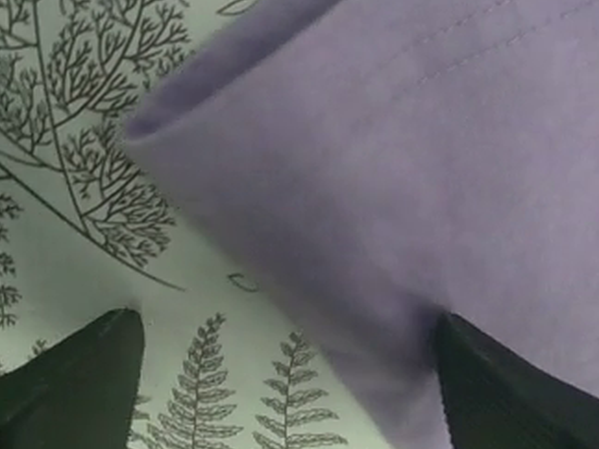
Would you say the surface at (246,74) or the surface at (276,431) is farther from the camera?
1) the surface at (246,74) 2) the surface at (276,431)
2)

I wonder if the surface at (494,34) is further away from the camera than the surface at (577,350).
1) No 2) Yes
1)

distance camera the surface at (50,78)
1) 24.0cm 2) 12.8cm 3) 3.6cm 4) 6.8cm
2)

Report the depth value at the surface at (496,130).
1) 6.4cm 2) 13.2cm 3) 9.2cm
2)

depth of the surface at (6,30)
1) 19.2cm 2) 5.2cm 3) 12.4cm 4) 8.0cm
3)

